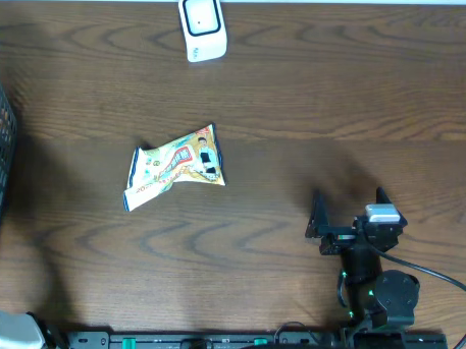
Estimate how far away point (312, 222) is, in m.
0.757
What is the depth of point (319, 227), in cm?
70.1
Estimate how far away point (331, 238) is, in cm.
69.5
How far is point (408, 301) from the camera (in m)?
0.590
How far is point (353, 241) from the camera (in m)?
0.692
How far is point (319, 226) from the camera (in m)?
0.701
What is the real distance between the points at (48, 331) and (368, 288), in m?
0.465
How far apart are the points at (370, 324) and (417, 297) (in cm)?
7.2
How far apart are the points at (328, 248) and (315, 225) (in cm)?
4.7
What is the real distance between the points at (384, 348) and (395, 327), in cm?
4.4
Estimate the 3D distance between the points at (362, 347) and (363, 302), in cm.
6.0
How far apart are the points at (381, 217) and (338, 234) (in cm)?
11.3
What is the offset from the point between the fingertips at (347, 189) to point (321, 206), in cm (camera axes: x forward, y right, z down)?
-3.4, -5.3, 2.4
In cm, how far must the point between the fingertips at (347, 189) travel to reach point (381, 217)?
7.0
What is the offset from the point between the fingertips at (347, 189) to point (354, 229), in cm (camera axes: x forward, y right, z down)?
-6.4, -1.3, 5.6
